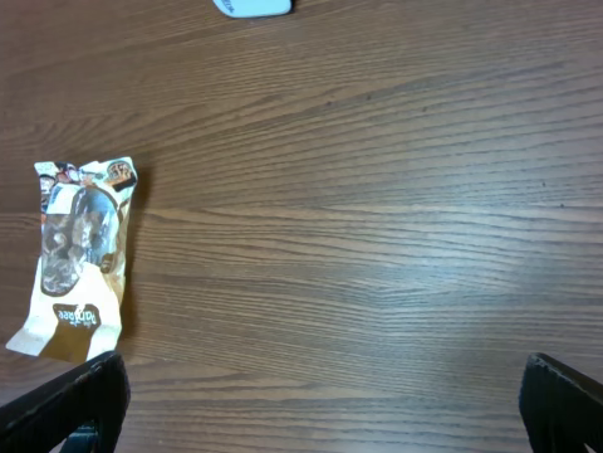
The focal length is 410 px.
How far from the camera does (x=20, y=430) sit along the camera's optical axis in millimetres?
65

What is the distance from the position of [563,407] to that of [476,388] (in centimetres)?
27.5

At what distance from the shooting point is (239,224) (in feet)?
1.40

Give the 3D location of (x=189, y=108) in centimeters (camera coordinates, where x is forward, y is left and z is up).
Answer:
(47.3, 12.8, 13.5)

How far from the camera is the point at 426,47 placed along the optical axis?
1.217ft

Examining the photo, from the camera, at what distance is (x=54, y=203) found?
1.590 feet

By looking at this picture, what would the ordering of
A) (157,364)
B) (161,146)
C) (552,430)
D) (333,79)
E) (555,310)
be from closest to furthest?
(552,430), (555,310), (333,79), (157,364), (161,146)

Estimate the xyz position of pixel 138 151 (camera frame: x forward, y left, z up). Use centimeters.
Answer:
(49.4, 19.3, 8.9)

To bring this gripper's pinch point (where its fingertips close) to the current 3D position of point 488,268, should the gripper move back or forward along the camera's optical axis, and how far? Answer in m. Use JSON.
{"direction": "forward", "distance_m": 0.232}

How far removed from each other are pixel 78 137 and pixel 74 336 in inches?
9.85

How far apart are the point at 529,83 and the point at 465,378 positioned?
0.25 metres

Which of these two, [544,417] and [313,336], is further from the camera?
[313,336]

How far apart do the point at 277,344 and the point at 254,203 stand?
142 mm

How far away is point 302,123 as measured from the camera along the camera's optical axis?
0.41 metres

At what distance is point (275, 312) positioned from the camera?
0.40 meters

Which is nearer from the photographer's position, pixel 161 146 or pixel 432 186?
pixel 432 186

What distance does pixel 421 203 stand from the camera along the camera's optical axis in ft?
1.16

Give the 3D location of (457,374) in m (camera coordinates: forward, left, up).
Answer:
(0.325, -0.128, -0.120)

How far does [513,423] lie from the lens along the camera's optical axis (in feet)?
1.00

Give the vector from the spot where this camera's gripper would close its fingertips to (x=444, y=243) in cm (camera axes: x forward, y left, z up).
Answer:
(24.8, -11.8, 2.0)

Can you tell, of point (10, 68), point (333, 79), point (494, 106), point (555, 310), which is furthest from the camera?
point (10, 68)

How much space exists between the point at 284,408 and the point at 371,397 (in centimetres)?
8.5

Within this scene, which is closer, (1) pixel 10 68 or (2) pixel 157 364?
(2) pixel 157 364

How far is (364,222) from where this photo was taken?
37.3 cm

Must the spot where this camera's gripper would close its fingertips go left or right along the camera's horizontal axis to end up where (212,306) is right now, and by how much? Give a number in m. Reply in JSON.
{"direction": "left", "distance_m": 0.095}

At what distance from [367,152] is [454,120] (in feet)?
0.27

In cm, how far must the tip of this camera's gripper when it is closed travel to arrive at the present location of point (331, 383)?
29.2
